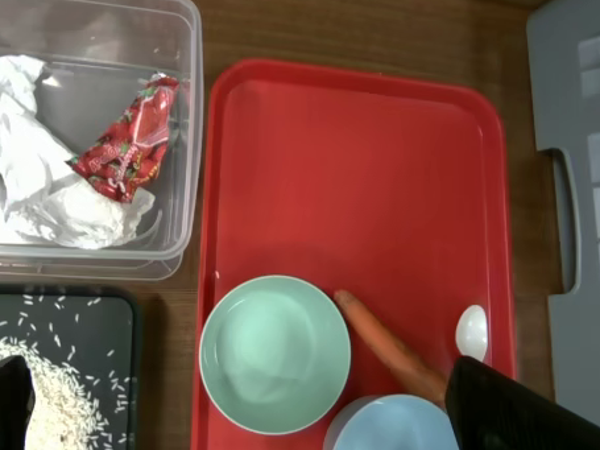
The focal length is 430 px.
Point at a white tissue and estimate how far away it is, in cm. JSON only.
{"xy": [60, 211], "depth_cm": 30.6}
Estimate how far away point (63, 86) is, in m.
0.37
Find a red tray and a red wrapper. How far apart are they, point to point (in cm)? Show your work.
Red tray: at (355, 181), depth: about 41.0 cm
Red wrapper: at (118, 165), depth: about 34.3 cm
Gap in the image plane: about 20.8 cm
Depth gap = 41.0 - 34.3 = 6.7 cm
Distance = sqrt(gap in the image plane^2 + depth gap^2) = sqrt(20.8^2 + 6.7^2) = 21.9 cm
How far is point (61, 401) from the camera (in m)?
0.34
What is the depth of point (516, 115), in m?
0.46
